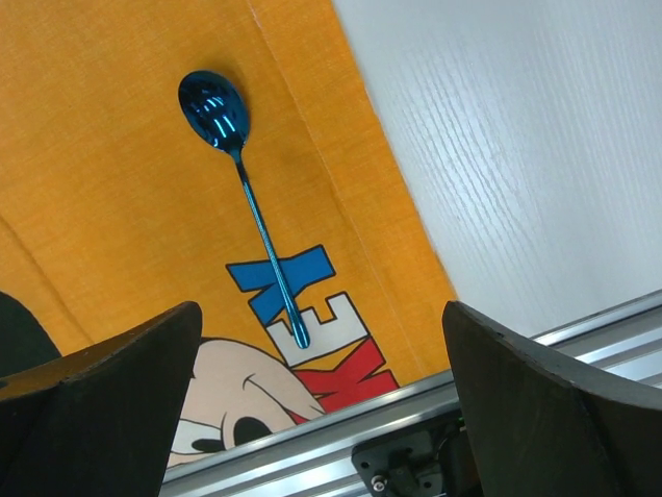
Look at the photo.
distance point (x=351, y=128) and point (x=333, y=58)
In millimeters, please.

44 mm

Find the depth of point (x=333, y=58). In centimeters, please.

25.5 cm

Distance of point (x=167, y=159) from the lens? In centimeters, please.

28.2 cm

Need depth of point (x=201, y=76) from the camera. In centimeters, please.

24.2 cm

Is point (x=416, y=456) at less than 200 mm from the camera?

no

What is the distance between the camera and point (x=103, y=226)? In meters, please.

0.301 m

